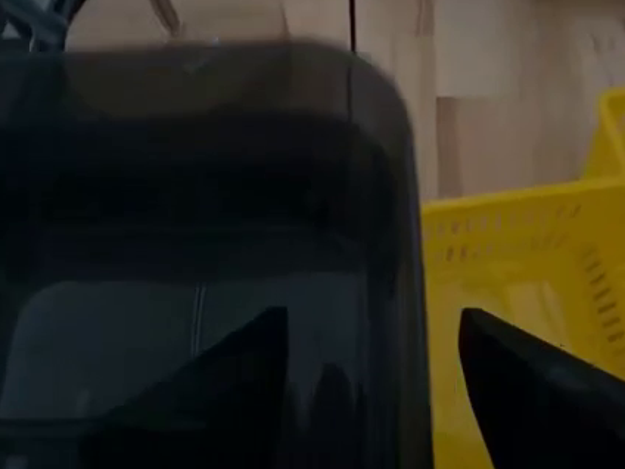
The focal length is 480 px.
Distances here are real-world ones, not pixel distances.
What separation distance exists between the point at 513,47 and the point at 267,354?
0.311m

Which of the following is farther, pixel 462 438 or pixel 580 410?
pixel 462 438

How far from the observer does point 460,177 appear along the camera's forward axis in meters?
0.282

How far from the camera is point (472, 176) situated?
282 millimetres

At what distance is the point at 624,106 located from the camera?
0.223m

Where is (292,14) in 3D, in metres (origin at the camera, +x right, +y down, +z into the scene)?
(-0.014, -0.159, 0.351)

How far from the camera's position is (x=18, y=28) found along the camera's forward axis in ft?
1.189

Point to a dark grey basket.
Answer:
[130,247]

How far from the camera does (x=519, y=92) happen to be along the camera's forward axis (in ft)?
0.989

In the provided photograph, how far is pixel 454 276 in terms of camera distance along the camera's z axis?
0.859 ft

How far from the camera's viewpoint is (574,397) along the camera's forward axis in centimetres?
6.4

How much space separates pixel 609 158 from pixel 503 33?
5.78 inches

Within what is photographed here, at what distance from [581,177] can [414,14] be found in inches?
6.54

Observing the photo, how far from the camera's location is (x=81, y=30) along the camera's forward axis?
335mm

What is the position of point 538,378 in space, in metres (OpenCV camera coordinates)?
(0.035, 0.022, 0.071)

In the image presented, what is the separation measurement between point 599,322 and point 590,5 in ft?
0.753

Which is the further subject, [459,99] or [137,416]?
[459,99]

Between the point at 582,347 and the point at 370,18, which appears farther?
the point at 370,18
